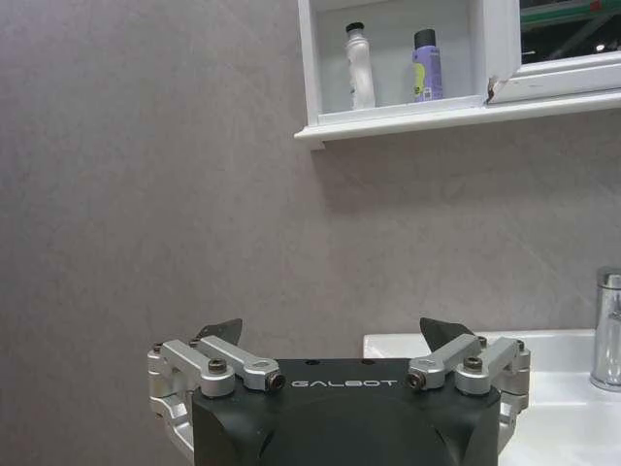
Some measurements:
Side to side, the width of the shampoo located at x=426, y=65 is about 4.1 centimetres.
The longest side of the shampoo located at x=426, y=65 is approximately 11.6 centimetres.
